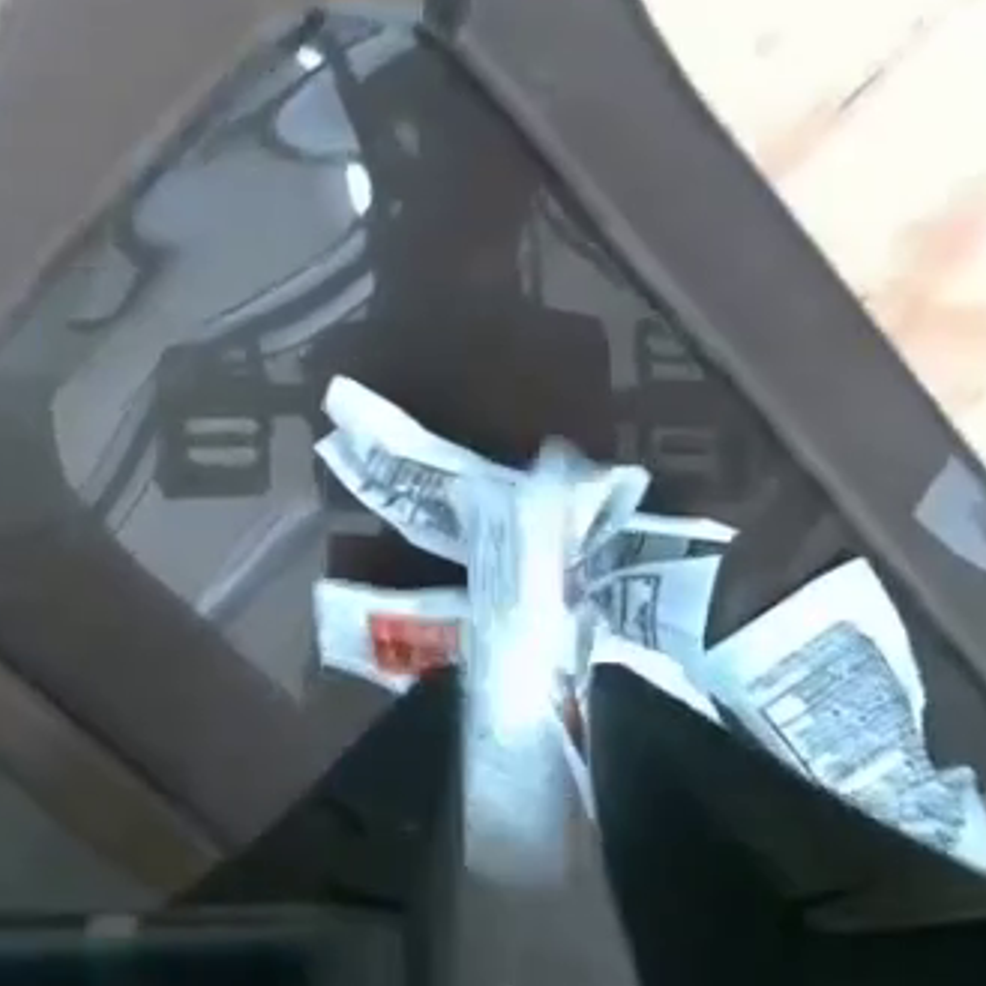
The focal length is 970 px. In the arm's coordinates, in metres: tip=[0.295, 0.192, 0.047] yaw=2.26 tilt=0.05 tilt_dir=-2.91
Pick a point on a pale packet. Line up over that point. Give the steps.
Pale packet: at (516, 627)
Where the gripper would land: (504, 639)
Offset right in the image: about 0.001 m
Offset up in the image: about 0.002 m
Image right, in the arm's axes = (cos(yaw), sin(yaw)) = (cos(2.26), sin(2.26)) = (-0.636, 0.772)
Image up, in the arm's axes = (-sin(yaw), cos(yaw)) = (-0.772, -0.636)
Move = offset right * image right + offset up * image up = 0.001 * (-0.636, 0.772) + 0.002 * (-0.772, -0.636) = (-0.002, -0.001) m
Goal = tip + move = (0.295, 0.192) + (-0.002, -0.001) = (0.293, 0.191) m
Length of the move = sqrt((-0.002)^2 + (-0.001)^2) = 0.002 m
Lined up before the move (within 0.02 m)? 0.002 < 0.02, so yes
